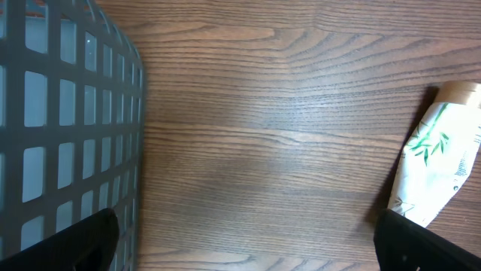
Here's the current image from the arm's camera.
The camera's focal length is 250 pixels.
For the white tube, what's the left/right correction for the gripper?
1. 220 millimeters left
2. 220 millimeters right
2
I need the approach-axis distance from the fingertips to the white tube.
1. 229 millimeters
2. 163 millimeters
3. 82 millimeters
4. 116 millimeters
2
